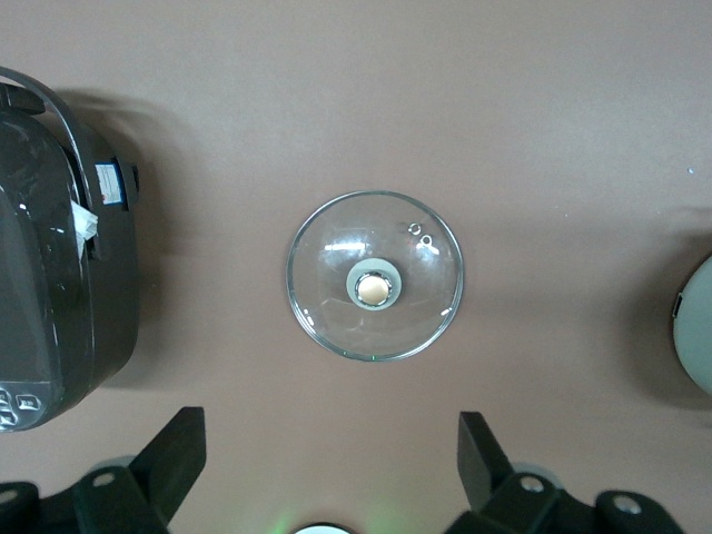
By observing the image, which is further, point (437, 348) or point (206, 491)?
point (206, 491)

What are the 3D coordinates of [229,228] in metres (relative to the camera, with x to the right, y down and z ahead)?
(-0.176, -0.058, 0.584)

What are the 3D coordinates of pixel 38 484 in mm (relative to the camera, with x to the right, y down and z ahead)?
(-516, 342, 688)

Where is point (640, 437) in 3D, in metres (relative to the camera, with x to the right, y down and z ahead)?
(0.413, 0.244, 0.628)

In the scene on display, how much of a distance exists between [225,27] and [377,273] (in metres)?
0.357

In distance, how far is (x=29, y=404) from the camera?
1.476 feet

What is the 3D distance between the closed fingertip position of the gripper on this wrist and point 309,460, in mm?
548

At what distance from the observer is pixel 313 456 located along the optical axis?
0.657 meters

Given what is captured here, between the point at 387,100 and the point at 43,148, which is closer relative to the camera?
the point at 43,148

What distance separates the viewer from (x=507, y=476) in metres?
0.114

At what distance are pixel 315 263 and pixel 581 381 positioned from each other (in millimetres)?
414

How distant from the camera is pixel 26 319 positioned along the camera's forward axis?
425 millimetres

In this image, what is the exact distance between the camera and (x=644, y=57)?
518 mm

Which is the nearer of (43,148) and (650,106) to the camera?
(43,148)

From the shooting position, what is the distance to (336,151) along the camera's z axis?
556 mm

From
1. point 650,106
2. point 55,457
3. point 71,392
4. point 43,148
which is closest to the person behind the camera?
point 43,148

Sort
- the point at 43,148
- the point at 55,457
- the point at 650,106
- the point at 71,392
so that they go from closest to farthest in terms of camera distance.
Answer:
the point at 43,148
the point at 71,392
the point at 650,106
the point at 55,457

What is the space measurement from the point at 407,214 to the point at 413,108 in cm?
13.2

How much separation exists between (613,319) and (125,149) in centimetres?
69.9

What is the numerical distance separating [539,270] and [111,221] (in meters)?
0.537

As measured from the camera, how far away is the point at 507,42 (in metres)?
0.520

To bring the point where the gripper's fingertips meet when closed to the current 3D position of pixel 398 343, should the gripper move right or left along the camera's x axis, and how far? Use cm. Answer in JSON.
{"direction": "right", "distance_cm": 6.5}

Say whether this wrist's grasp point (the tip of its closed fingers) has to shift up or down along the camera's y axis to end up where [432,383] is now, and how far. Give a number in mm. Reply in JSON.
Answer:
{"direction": "down", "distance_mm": 99}

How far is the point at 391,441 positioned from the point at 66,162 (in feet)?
1.788

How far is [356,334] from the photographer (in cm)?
60.5

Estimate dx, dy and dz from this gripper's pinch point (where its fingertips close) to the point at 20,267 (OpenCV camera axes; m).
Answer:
(-0.315, -0.066, 0.246)

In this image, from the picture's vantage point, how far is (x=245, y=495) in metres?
0.678
